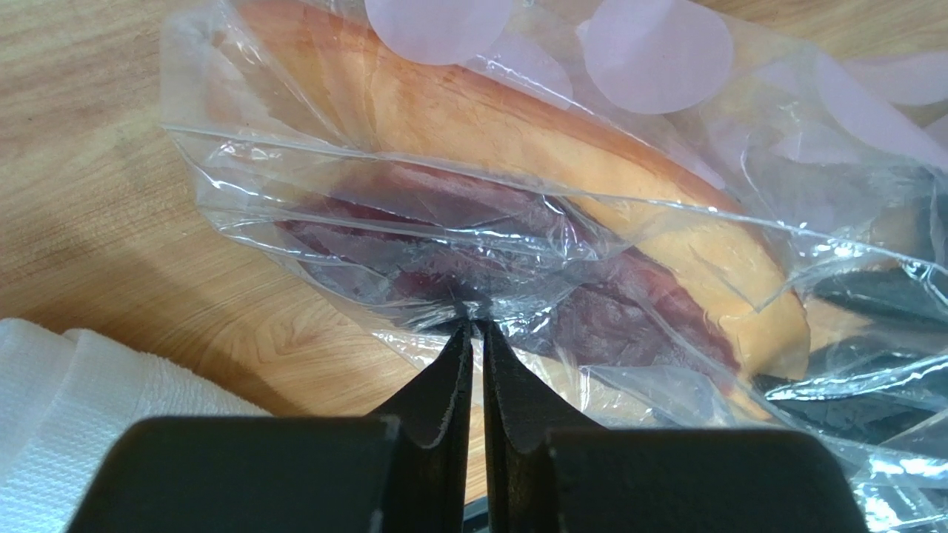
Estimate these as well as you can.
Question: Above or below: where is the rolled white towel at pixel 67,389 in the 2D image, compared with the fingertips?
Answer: below

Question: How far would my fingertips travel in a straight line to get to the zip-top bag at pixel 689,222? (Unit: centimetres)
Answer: 10.9cm

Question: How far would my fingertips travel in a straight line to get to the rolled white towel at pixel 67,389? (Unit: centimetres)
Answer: 10.1cm

